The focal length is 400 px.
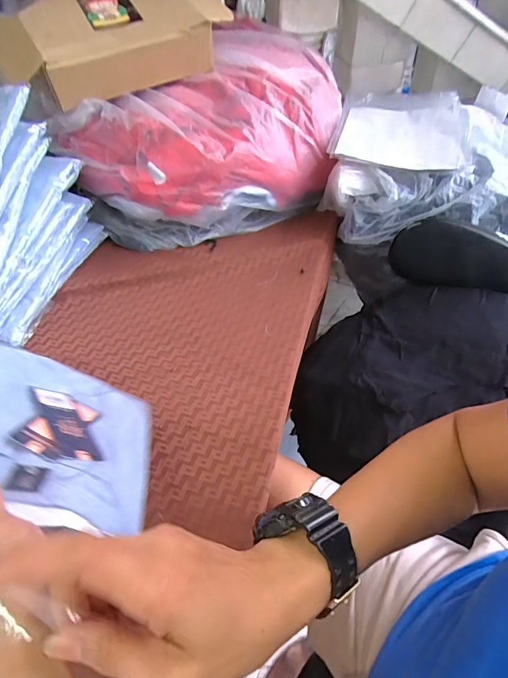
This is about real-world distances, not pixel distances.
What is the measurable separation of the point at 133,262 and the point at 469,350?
57.4cm

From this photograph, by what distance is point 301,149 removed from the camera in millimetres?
712

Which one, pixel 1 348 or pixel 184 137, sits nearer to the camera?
pixel 1 348

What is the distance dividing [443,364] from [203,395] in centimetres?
34.5

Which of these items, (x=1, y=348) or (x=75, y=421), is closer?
(x=75, y=421)

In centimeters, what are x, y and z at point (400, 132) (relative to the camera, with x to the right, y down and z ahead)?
(28.7, -40.5, 77.8)

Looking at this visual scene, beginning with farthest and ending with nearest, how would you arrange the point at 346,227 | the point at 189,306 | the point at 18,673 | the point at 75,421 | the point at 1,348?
the point at 346,227
the point at 189,306
the point at 1,348
the point at 75,421
the point at 18,673

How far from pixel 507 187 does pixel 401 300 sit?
10.42 inches

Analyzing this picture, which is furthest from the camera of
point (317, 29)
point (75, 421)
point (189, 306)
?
point (317, 29)

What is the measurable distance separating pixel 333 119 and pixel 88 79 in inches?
17.28

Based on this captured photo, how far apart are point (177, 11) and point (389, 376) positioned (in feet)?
2.178

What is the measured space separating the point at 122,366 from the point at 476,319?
21.32 inches

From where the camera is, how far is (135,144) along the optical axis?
621 millimetres

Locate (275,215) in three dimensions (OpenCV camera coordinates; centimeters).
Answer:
(4.1, -24.2, 78.0)

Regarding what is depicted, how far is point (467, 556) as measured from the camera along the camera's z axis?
0.453 metres

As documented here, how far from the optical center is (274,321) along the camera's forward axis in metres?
0.642

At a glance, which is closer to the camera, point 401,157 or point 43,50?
point 43,50

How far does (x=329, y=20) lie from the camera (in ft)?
2.889

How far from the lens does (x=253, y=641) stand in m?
0.200

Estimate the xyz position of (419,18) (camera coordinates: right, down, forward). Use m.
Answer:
(0.331, -0.643, 0.796)

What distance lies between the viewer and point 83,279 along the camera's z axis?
2.306 ft

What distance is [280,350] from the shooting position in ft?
1.995

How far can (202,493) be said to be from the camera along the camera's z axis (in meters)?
0.460
